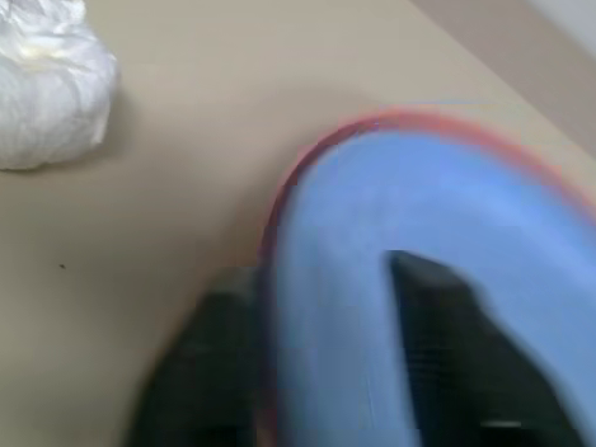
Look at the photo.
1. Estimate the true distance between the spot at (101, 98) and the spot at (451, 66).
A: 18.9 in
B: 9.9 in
B
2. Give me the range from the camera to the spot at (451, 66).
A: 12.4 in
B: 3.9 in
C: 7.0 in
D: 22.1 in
A
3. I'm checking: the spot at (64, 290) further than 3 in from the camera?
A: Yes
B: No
A
